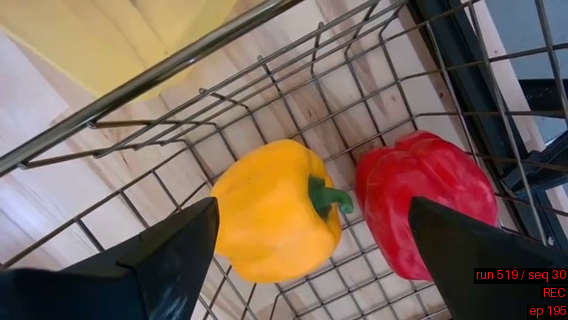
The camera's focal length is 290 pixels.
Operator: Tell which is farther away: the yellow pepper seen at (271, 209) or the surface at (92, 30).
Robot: surface at (92, 30)
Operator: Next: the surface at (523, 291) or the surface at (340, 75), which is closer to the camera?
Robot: surface at (523, 291)
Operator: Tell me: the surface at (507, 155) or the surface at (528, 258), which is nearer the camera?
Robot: surface at (528, 258)
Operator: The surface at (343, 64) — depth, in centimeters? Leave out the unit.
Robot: 19.7
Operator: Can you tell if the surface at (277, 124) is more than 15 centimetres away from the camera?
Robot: yes
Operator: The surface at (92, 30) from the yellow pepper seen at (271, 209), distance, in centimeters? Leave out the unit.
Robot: 16.7
